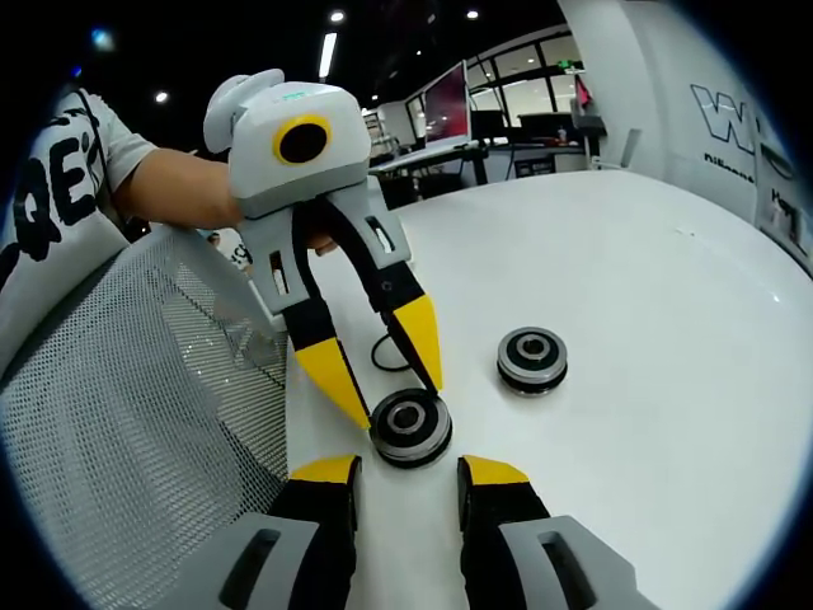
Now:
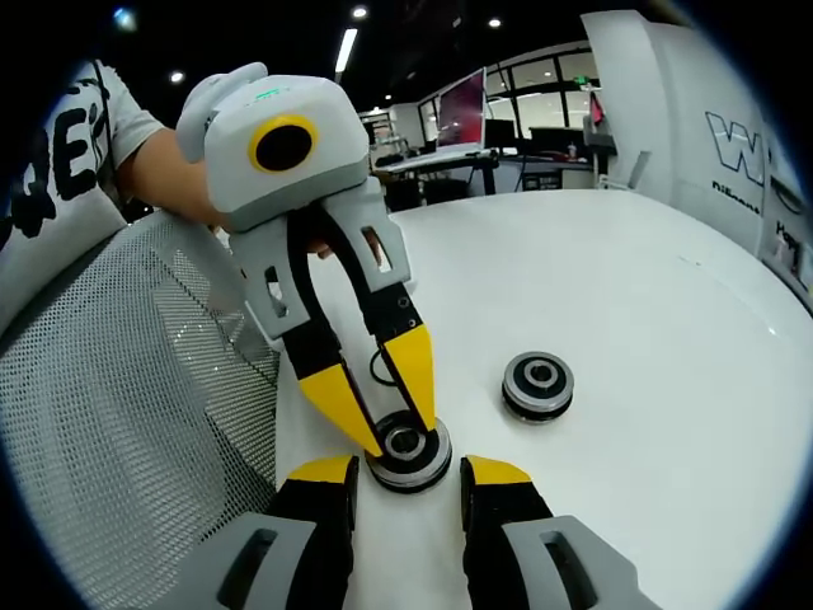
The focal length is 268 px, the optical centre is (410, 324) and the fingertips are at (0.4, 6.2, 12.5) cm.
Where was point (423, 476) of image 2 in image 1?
[423, 449]
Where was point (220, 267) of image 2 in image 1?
[224, 278]
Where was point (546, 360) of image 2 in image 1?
[538, 334]
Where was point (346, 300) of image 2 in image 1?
[348, 297]
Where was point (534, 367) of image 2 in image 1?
[526, 342]
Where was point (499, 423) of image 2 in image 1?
[496, 398]
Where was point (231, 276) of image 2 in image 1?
[236, 286]
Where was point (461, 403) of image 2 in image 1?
[459, 380]
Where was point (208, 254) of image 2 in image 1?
[212, 267]
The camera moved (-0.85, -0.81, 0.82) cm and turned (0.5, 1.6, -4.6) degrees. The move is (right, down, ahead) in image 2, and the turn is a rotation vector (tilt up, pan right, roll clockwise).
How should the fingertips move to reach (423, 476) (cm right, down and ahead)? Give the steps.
In image 1: (423, 449)
Lens distortion: too large to triangulate
Depth by eye ≈ 10.6 cm
Right of the camera ≈ 0.6 cm
Down from the camera ≈ 6.8 cm
From the fingertips = (right, down, depth) - fingertips = (0.6, 6.8, 10.6) - (0.4, 6.2, 12.5) = (0.2, 0.6, -1.9) cm
Is that point where the fingertips would close? yes
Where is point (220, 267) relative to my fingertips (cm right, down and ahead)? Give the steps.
In image 1: (224, 278)
Lens distortion: too large to triangulate
Depth by eye ≈ 23.2 cm
Right of the camera ≈ -20.5 cm
Down from the camera ≈ -6.1 cm
From the fingertips = (right, down, depth) - fingertips = (-20.5, -6.1, 23.2) - (0.4, 6.2, 12.5) = (-20.9, -12.3, 10.7) cm
Is that point where the fingertips would close? no
